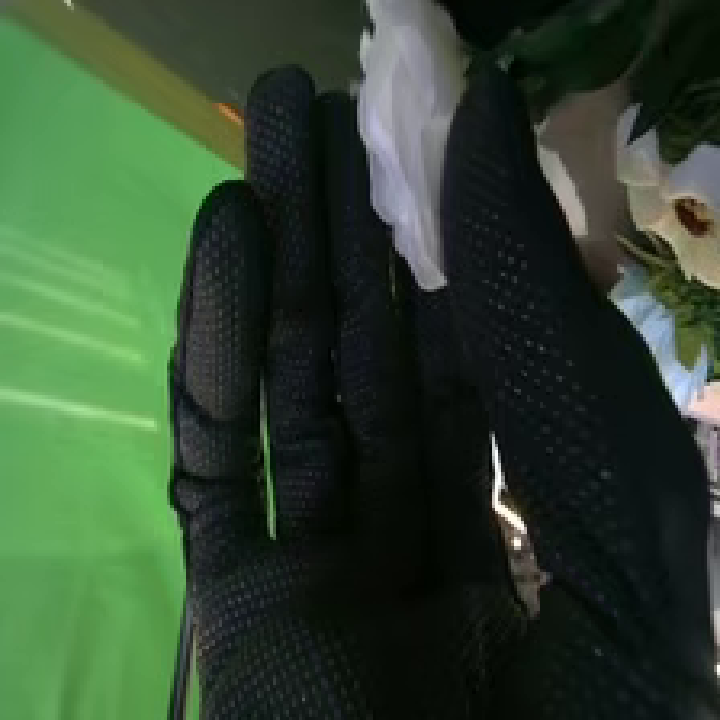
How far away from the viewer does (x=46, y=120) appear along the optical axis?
0.884m

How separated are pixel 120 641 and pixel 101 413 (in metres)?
0.402

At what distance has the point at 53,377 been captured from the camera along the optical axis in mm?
935

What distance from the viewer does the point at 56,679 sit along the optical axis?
3.295 ft

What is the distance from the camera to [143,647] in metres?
1.123

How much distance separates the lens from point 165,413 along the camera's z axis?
1.101 m

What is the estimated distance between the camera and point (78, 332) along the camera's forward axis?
0.959 m

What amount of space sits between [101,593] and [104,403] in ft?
1.036

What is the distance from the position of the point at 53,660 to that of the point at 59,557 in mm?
168

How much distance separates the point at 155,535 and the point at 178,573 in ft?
0.348

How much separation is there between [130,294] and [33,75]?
1.132ft

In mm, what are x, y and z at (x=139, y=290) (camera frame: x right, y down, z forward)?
(-640, -107, 1033)

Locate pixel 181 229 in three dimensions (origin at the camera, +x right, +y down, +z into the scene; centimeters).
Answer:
(-54.2, -21.4, 107.8)

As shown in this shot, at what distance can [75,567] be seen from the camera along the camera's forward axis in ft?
3.282

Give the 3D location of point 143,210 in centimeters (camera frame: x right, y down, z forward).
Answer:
(-62.2, -23.4, 101.8)

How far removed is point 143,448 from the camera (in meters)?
1.073

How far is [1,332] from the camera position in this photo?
2.856 ft

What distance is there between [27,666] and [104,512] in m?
0.272
